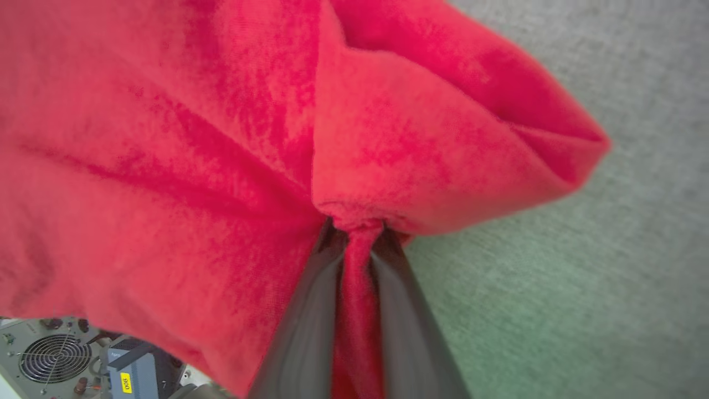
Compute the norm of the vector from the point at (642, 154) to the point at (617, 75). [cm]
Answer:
2.0 centimetres
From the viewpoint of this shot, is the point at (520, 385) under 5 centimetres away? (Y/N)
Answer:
N
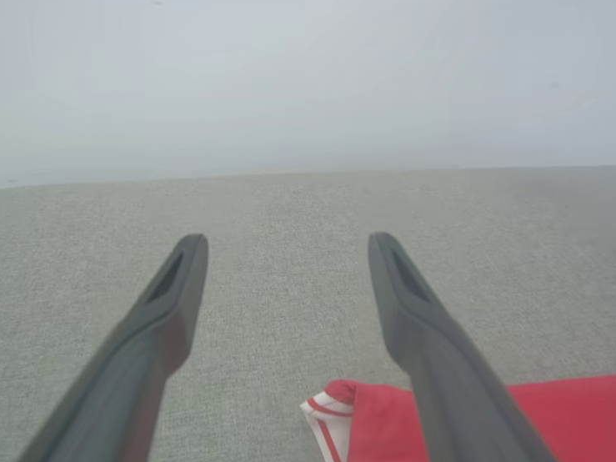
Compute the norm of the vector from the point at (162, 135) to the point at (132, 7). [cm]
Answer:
18.0 centimetres
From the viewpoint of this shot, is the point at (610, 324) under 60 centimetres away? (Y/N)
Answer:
Y
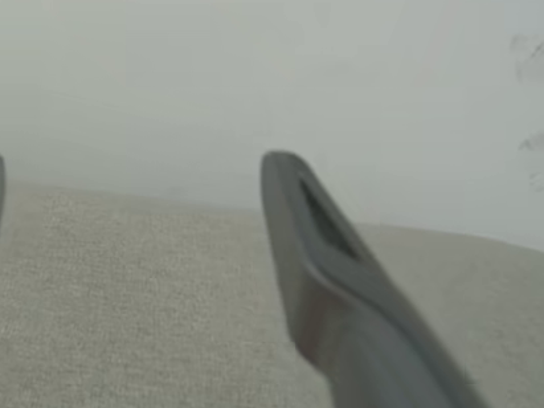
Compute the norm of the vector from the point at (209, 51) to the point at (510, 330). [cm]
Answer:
34.7 centimetres
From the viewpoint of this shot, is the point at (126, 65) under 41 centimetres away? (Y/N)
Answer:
N
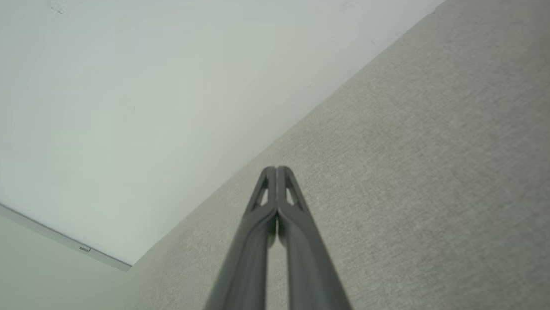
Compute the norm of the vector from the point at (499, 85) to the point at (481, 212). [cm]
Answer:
12.0 centimetres
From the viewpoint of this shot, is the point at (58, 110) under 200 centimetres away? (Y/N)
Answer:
Y
